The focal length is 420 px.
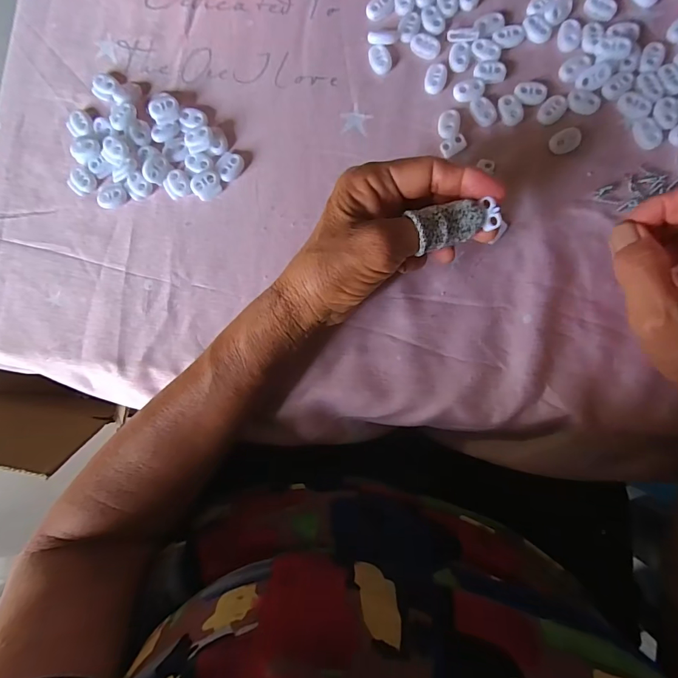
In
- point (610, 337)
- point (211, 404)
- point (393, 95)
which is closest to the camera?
point (211, 404)

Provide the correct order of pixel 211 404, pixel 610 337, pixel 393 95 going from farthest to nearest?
pixel 393 95 > pixel 610 337 > pixel 211 404

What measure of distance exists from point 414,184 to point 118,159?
0.230 meters

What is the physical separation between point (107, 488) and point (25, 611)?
0.066m

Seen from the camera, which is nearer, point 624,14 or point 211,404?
point 211,404

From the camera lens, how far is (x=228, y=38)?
33.1 centimetres

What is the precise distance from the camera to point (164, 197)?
0.322 meters

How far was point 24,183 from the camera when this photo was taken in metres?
0.335

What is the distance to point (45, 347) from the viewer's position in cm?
31.8

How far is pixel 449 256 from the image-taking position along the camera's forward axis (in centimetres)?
25.6

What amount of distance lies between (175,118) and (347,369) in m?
0.233

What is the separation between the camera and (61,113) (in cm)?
33.8

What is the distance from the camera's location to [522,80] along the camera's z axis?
30.5 cm

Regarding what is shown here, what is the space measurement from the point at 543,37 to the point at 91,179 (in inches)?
13.91

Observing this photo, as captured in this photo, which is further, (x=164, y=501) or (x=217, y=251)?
(x=217, y=251)

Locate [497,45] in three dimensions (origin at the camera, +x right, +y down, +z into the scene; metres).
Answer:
(0.115, -0.214, 0.306)

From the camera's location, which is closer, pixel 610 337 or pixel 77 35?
pixel 610 337

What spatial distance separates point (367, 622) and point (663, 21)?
429 millimetres

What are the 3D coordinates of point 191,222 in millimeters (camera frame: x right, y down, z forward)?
(-112, -88, 317)

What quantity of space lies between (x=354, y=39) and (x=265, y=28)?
0.234 ft

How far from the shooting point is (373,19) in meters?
0.318

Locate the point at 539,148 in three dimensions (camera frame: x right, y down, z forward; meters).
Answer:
(0.142, -0.135, 0.298)

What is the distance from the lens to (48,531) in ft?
0.824
